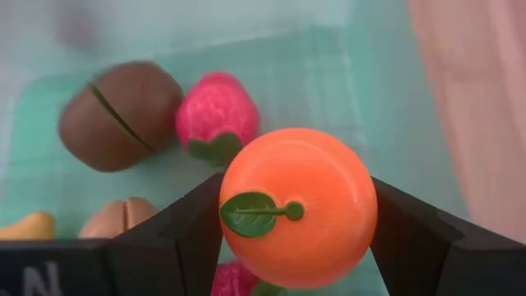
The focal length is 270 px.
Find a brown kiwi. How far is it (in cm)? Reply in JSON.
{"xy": [113, 131], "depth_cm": 12.8}
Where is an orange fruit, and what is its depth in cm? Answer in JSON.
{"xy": [297, 165], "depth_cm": 7.5}
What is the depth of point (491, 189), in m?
0.15
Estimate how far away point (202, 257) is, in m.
0.08
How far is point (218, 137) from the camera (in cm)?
12.4
